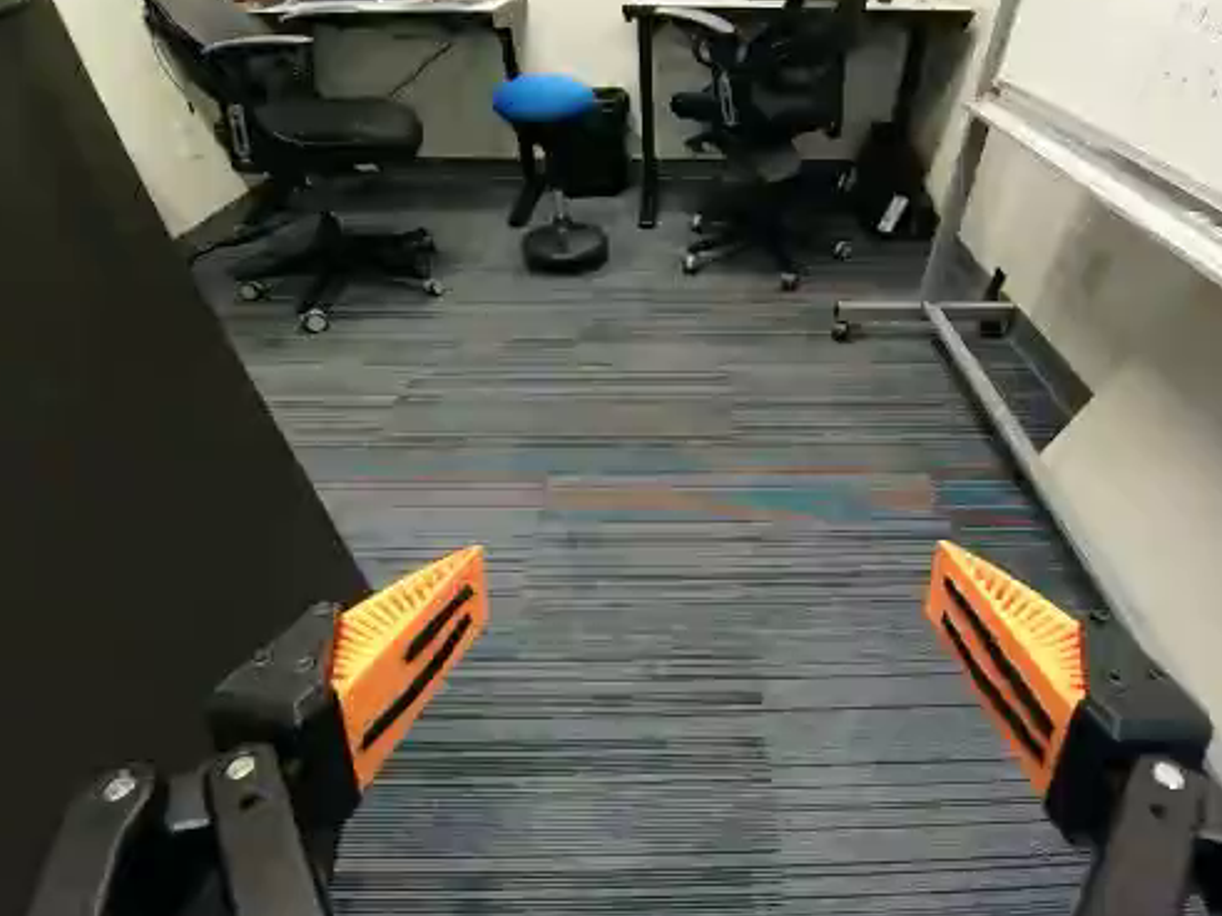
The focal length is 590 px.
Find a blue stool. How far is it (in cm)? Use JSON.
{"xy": [548, 108], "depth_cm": 180.4}
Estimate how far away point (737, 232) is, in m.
2.384
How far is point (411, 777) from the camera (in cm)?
92.0
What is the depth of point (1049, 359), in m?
1.673
